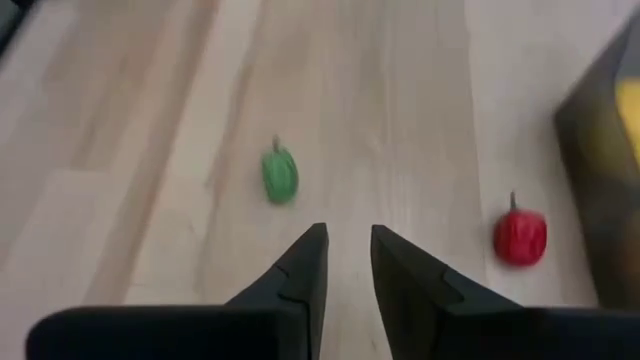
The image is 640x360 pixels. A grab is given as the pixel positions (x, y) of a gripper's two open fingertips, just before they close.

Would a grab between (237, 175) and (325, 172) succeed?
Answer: Yes

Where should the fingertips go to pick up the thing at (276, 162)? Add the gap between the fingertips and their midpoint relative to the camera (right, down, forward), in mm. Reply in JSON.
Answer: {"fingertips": [[249, 178], [312, 171]], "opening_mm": 46, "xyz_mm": [-29, -6, 235]}

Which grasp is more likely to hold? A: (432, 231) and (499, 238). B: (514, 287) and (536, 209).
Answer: B

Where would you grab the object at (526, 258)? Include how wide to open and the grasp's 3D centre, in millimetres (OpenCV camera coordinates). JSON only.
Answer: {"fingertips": [[481, 239], [549, 242]], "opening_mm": 43, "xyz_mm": [125, 38, 208]}

